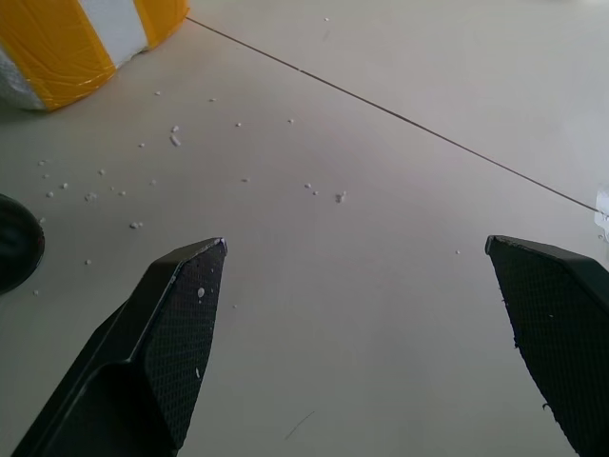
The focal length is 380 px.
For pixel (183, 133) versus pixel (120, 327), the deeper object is pixel (183, 133).
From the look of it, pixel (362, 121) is 0.27 m from the camera.
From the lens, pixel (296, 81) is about 0.29 m away.
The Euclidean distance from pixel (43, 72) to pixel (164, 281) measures 0.24 m.
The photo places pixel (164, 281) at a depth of 0.07 m.
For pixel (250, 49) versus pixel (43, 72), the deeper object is pixel (250, 49).
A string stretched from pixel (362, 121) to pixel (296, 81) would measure 0.06 m.
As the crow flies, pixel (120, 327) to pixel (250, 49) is 0.29 m.
